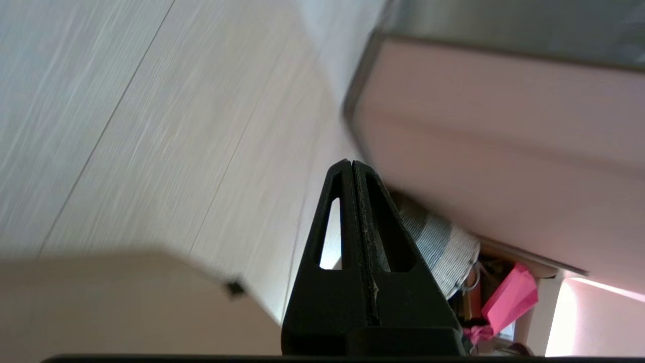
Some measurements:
Query: Checking: how far is the spot at (351, 186) from my camera right now?
Result: 114 millimeters
Query: What's the distance from my viewpoint to the spot at (521, 83)?
Result: 636 millimeters
Query: What's the 3D distance the spot at (521, 83) to the spot at (351, 186)?
Result: 676 millimeters
